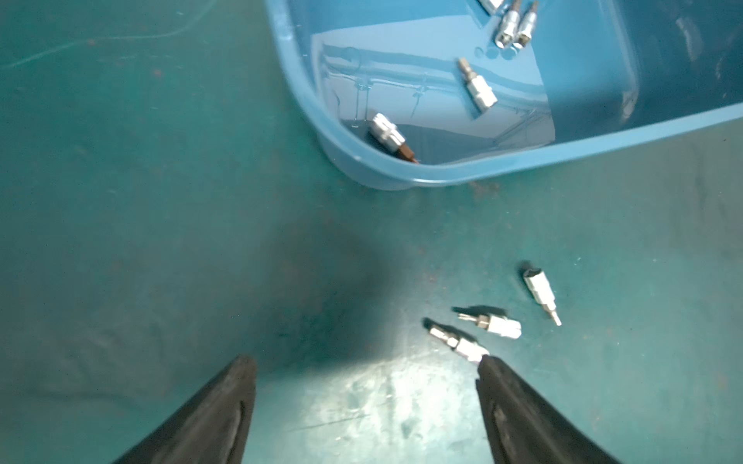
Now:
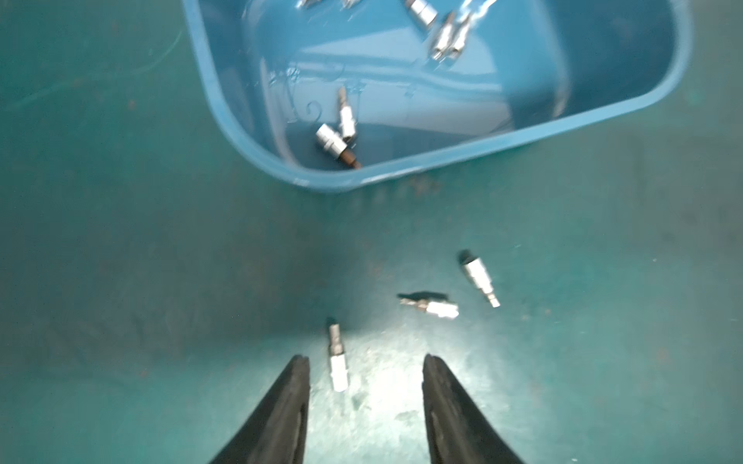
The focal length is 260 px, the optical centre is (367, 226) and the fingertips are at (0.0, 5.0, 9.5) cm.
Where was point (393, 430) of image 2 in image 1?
[446, 460]
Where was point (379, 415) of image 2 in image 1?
[431, 443]
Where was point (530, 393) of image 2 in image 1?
[590, 420]
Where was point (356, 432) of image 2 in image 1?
[405, 462]
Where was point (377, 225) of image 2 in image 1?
[432, 229]
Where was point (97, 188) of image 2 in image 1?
[112, 170]
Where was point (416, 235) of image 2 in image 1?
[474, 243]
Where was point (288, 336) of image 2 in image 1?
[331, 352]
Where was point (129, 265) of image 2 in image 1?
[148, 264]
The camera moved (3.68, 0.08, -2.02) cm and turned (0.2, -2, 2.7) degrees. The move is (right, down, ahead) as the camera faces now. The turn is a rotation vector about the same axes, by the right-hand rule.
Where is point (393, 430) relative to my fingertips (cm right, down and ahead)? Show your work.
In image 1: (446, 460)
Lens distortion: small
Without the rotation = (446, 460) rotated by (-0.2, 2, -2.7) degrees = (467, 460)
Disparity in x = 467 - 393 = 74 px
Pixels from centre = 467 - 367 = 100 px
Depth = (focal length * move right - pixels from centre * move ahead) / disparity = (260 * 3.68 - 100 * (-2.02)) / 74 = (956.8 - (-202)) / 74 = 1158.8 / 74 = 15.7 cm
Right of the camera ≈ 1.6 cm
Down from the camera ≈ 11.6 cm
Offset = (right, down, depth) - fingertips = (1.6, 11.6, 15.7) - (0.0, 5.0, 9.5) = (1.6, 6.6, 6.2) cm
Would closing now pinch that exact spot? no
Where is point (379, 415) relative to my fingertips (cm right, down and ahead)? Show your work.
In image 1: (431, 443)
Lens distortion: small
Without the rotation = (431, 443) rotated by (-0.2, 2, -2.7) degrees = (451, 443)
Disparity in x = 451 - 379 = 72 px
Pixels from centre = 451 - 367 = 84 px
Depth = (focal length * move right - pixels from centre * move ahead) / disparity = (260 * 3.68 - 84 * (-2.02)) / 72 = (956.8 - (-169.68)) / 72 = 1126.48 / 72 = 15.6 cm
Right of the camera ≈ 0.7 cm
Down from the camera ≈ 10.6 cm
Offset = (right, down, depth) - fingertips = (0.7, 10.6, 15.6) - (0.0, 5.0, 9.5) = (0.7, 5.6, 6.1) cm
Would closing now pinch that exact spot? no
